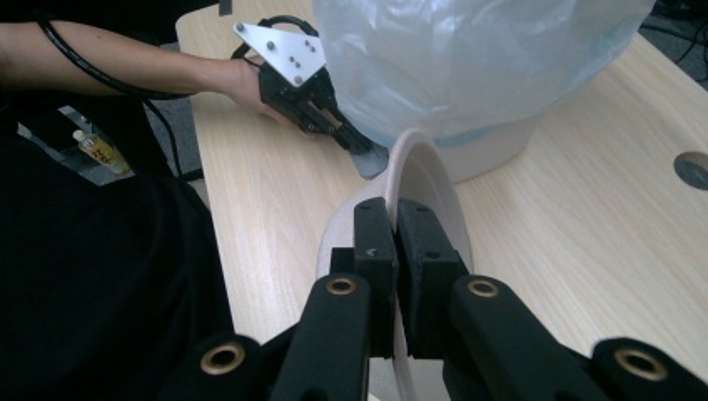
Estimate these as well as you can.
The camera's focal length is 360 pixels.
Operator: From where this photo was taken, how far away is the surface at [162, 19]? Give it in cm.
Robot: 122.0
Operator: From where this photo was taken, how far away is the surface at [670, 47]? Give it in cm.
Robot: 133.3
Operator: From where this photo was taken, how far away is the surface at [50, 371]? Give it in cm.
Robot: 33.0
Operator: From where this photo was taken, how far away is the surface at [585, 24]? Give it in cm.
Robot: 22.4
Operator: From where this photo was taken, how far away is the surface at [252, 174]? Give it in cm.
Robot: 43.9
Operator: From where this photo was taken, how far away is the surface at [601, 294]? Give it in cm.
Robot: 33.8
Operator: need distance the surface at [601, 294] to the surface at [585, 24]
Give it in cm.
Robot: 24.6
